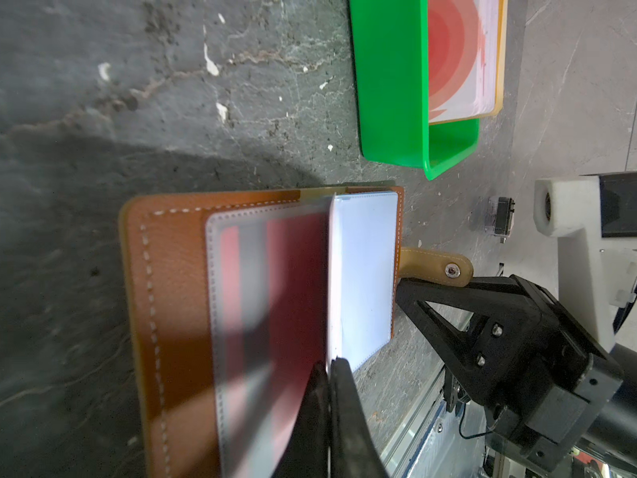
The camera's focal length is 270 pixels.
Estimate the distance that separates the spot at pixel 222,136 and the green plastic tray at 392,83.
7.9 centimetres
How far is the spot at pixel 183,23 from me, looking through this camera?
7.7 centimetres
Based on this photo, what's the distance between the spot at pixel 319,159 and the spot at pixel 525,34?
69.1 centimetres
